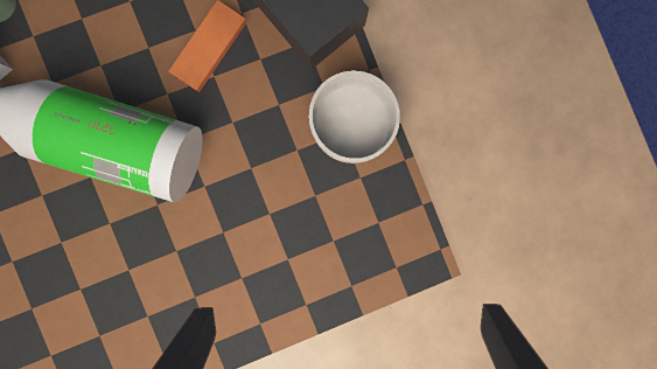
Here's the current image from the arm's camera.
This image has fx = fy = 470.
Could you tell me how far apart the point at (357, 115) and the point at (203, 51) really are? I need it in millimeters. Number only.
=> 137
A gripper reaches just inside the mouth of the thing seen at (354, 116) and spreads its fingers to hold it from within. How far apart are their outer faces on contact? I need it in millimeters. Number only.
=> 66
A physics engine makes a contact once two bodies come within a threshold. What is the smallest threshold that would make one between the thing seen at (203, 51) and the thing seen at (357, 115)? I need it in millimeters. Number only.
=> 87
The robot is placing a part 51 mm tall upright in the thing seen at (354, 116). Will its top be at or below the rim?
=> nope
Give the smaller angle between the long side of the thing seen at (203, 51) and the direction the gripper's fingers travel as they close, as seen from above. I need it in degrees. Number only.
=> 56
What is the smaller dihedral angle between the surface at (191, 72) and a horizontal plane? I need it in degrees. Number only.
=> 0
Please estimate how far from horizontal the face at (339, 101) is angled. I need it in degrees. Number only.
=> 0
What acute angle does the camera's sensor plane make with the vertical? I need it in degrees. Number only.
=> 87
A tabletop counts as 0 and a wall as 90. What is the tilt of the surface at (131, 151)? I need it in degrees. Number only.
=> 5
